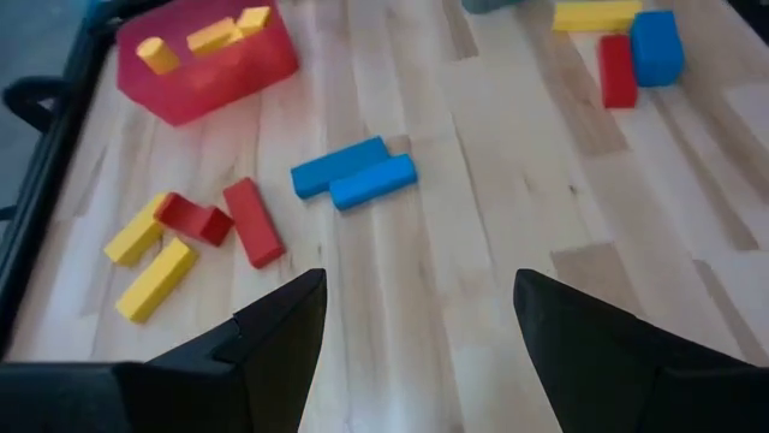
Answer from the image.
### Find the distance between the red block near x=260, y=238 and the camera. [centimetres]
33.7

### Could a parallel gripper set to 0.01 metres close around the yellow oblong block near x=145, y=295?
No

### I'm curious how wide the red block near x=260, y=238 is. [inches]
1.3

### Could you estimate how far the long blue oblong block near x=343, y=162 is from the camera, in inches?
14.0

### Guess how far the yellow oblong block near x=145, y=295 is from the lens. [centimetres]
33.3

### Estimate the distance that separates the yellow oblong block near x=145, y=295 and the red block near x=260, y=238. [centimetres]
11.0

